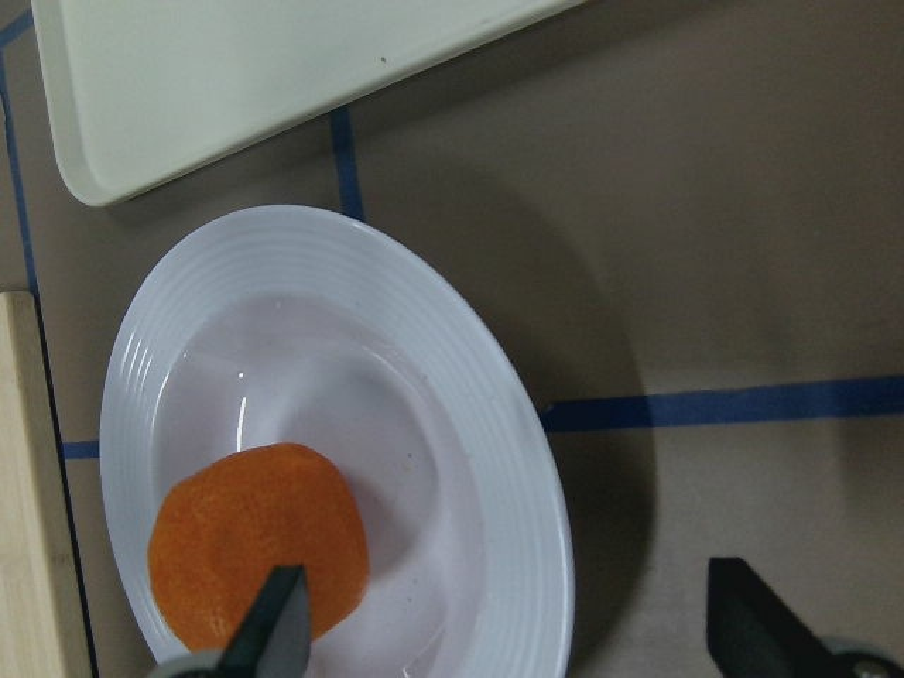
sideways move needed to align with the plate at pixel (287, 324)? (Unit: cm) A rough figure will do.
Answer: Should be 8 centimeters left.
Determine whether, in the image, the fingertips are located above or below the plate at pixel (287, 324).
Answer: The fingertips appear below the plate at pixel (287, 324) in the image.
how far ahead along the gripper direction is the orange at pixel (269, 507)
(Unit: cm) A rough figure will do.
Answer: Around 5 centimeters to go.
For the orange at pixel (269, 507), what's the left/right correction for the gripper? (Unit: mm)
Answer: Around 72 millimeters left.
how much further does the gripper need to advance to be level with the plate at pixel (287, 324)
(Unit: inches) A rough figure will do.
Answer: About 4 inches along the axis.
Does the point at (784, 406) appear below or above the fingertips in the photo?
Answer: The point at (784, 406) appears above the fingertips in the photo.
